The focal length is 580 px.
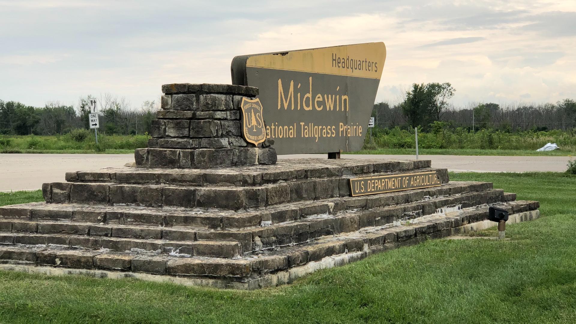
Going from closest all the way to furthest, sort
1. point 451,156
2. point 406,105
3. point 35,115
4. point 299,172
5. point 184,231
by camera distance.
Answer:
point 184,231 < point 299,172 < point 451,156 < point 406,105 < point 35,115

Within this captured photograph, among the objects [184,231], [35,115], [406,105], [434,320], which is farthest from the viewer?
[35,115]

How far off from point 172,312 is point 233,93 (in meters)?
3.18

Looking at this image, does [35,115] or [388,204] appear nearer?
[388,204]

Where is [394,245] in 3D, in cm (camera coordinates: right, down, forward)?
(130, 103, 711)

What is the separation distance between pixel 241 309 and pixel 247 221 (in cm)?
122

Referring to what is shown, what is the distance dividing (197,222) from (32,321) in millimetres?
1852

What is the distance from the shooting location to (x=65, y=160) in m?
23.0

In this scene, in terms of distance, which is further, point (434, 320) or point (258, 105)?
point (258, 105)

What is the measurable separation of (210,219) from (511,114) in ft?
195

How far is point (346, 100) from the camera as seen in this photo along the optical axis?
9.30m

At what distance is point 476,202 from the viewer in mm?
9695

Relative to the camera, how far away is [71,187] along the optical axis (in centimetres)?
680

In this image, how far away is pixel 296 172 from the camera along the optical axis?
6875 millimetres

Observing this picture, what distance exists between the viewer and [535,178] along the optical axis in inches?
656

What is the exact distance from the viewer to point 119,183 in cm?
667

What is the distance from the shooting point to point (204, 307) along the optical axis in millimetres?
4746

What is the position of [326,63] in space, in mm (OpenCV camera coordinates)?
(581, -1485, 8742)

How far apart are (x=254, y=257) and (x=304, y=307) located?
991mm

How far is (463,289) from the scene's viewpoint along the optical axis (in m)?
5.27

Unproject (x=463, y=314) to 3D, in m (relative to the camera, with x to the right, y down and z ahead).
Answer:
(1.41, 1.23, 4.69)

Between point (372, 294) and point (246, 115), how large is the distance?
296 cm

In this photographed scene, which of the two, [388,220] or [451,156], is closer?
[388,220]
